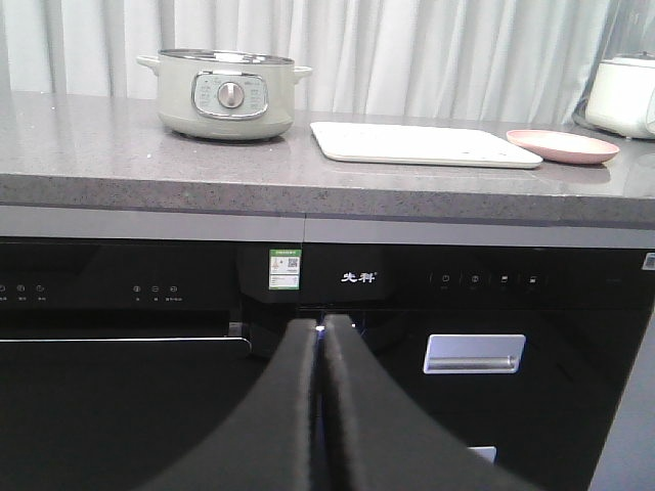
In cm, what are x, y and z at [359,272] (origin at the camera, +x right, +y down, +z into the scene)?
(6.8, 7.2, 74.3)

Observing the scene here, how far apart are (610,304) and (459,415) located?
12.05 inches

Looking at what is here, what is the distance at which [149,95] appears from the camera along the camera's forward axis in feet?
3.967

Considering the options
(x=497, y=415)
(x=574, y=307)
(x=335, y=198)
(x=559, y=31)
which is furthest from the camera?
(x=559, y=31)

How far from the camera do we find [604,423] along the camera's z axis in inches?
35.85

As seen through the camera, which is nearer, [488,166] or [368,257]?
[368,257]

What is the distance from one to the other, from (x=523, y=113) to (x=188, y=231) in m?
1.014

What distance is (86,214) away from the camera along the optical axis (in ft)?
2.153

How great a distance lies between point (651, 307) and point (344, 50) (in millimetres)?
822

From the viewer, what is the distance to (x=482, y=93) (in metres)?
1.297

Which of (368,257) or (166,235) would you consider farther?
(368,257)

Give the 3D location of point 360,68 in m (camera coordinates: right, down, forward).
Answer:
(0.117, -0.384, 1.248)

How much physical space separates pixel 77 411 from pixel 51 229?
0.947ft

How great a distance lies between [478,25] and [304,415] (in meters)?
1.335

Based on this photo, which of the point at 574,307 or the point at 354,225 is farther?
the point at 574,307

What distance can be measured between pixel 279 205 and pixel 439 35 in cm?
79.2

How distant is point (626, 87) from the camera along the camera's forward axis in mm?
1163

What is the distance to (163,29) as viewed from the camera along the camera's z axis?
117.4cm

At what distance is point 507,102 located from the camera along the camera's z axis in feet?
4.337

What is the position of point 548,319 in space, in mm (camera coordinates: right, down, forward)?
(374, 153, 812)

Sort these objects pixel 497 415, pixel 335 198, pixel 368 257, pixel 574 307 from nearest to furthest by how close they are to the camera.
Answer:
1. pixel 335 198
2. pixel 368 257
3. pixel 574 307
4. pixel 497 415

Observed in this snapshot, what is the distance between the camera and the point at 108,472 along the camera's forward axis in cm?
81.2

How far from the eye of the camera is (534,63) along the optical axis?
129.1 centimetres
